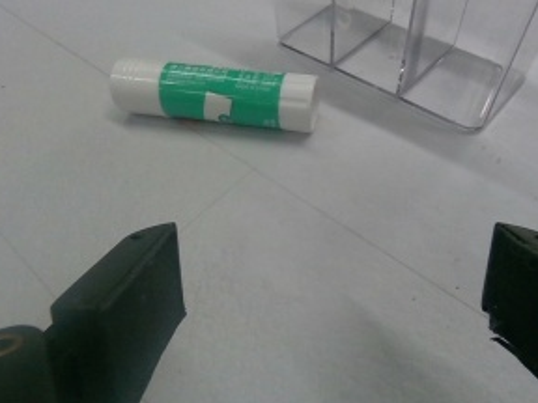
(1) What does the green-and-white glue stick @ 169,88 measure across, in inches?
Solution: ~0.9 in
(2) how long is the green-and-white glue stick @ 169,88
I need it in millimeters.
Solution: ~97 mm
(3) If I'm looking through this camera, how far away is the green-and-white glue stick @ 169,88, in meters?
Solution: ~0.183 m
